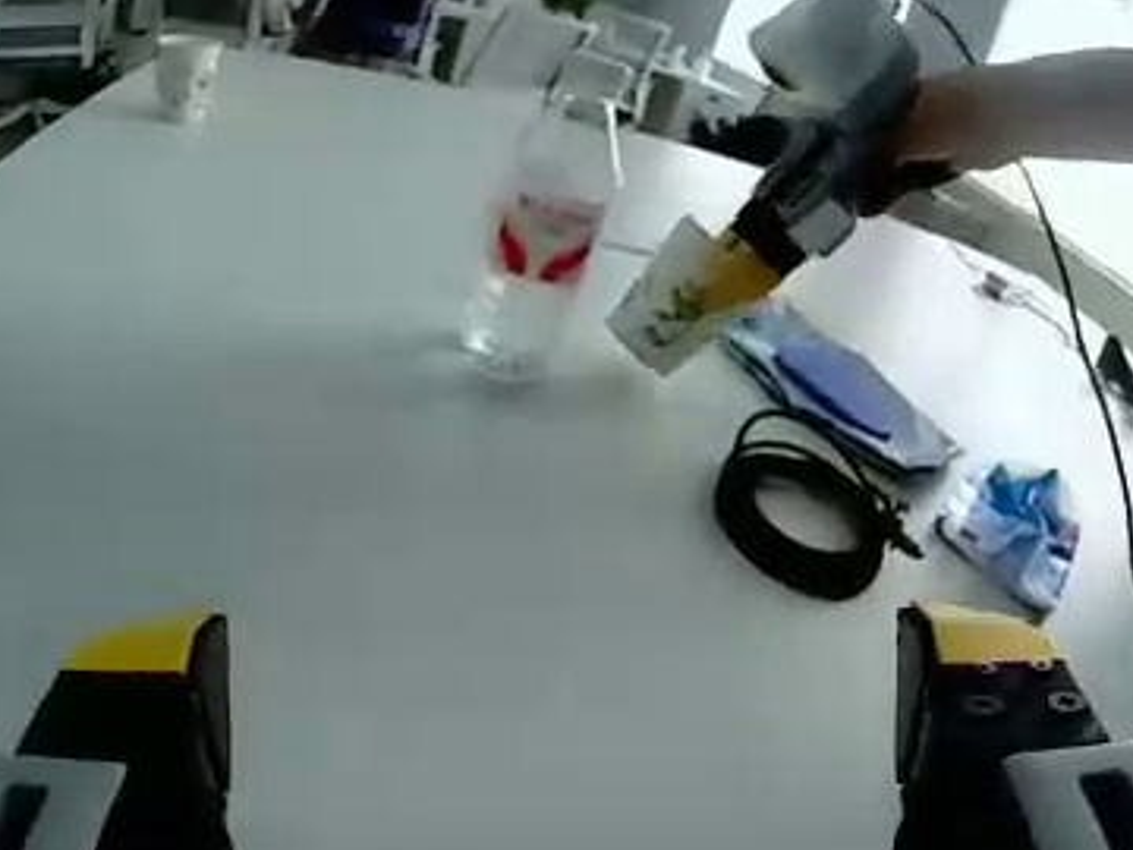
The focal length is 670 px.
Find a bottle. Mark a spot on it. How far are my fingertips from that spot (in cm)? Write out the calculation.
Where the fingertips would meet: pixel (527, 595), depth: about 12.4 cm
Bottle: pixel (546, 225), depth: about 31.8 cm
Ahead = object depth - fingertip depth = 31.8 - 12.4 = 19.4 cm
Right of the fingertips: about 0.5 cm
Down from the fingertips: about -10.5 cm
Straight-line distance = sqrt(ahead^2 + right^2 + down^2) = sqrt(19.4^2 + 0.5^2 + (-10.5)^2) = 22.1 cm
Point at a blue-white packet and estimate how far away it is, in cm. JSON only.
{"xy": [1005, 521], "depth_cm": 32.6}
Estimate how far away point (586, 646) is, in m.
0.229
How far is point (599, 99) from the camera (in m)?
0.302
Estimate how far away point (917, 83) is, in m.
0.285
